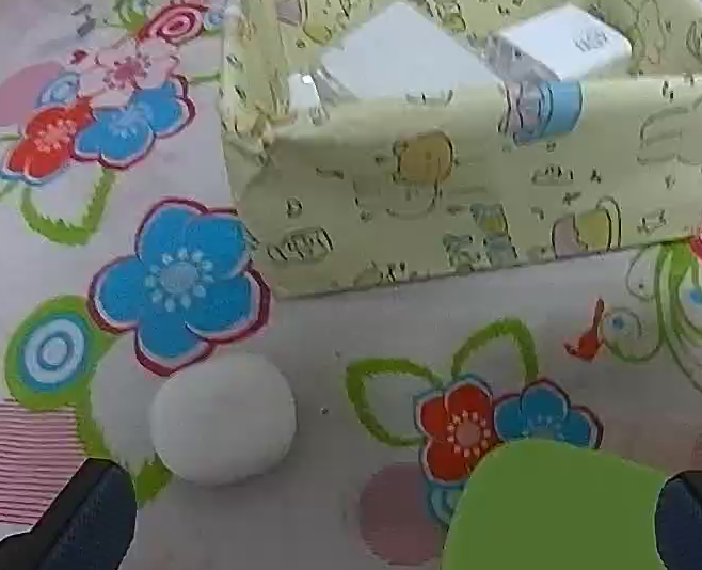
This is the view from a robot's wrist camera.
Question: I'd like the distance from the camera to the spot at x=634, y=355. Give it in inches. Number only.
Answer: 9.8

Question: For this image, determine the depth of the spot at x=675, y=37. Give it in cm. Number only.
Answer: 24.6

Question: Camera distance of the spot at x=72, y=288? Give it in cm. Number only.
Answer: 29.3

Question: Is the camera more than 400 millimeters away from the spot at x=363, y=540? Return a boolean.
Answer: False

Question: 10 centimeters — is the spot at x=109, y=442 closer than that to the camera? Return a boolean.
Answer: False

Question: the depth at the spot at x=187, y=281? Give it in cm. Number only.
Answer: 28.9

